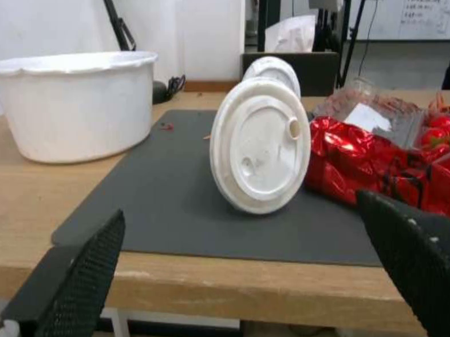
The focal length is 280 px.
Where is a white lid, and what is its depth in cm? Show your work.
Pixel: (260, 142)
Endpoints: (211, 138), (309, 152)
Size in pixels = sqrt((309 - 211)^2 + (152 - 138)^2) = 99 px
Actual size ≈ 8.6 cm
Depth = focal length * actual size / size in pixels = 280 * 8.6 / 99 = 24.3 cm
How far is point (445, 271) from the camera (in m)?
0.072
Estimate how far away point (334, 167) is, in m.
0.262
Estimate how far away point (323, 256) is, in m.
0.204
